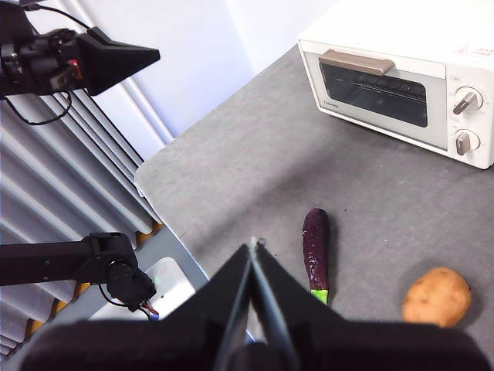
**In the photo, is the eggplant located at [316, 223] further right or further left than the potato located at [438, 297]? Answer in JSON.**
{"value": "left"}

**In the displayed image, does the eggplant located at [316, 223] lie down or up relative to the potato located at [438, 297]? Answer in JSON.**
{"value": "up"}

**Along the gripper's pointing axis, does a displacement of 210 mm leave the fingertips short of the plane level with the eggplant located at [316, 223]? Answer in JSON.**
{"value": true}

